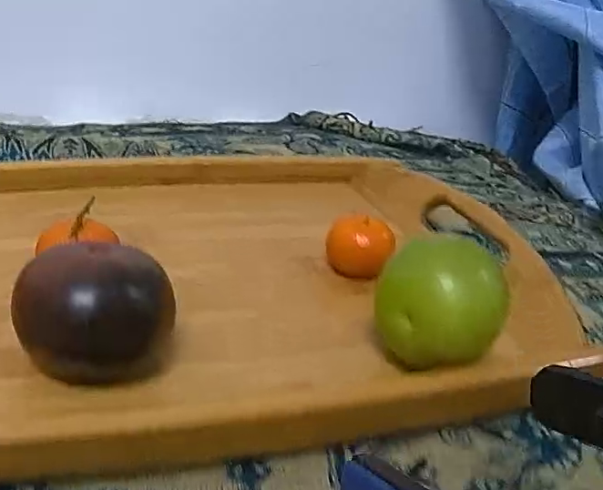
Input: In terms of distance from the camera, does the point at <347, 278> exceed the point at <144, 351>?
Output: Yep.
Input: For this image, determine the depth of the point at <154, 274>.
Output: About 25.9cm.
Input: How far does the point at <164, 149> lie from the point of view of this shot?
Output: About 55.5cm.
Input: Distance from the point at <305, 458> to the point at <154, 274>?
Output: About 9.3cm.
Input: Please compute the straight-line distance between the point at <347, 278> and the point at <164, 149>.
Output: About 25.1cm.
Input: What's the camera's distance to the point at <305, 458>?
Output: About 25.4cm.
Input: Is the point at <586, 116> more than 100cm from where the picture was taken?
Output: Nope.
Input: does the point at <357, 15> exceed 200cm in distance from the camera
Output: Nope.
